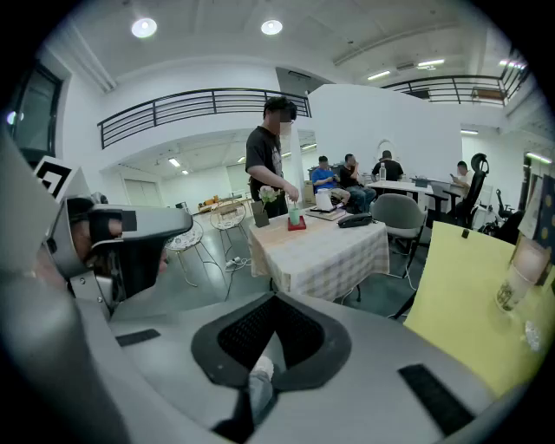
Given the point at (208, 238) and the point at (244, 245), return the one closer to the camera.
The point at (244, 245).

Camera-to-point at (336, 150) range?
337 centimetres.

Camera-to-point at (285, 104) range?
71 centimetres.

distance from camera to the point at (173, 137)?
205 centimetres.

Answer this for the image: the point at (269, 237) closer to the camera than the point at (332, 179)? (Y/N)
Y.

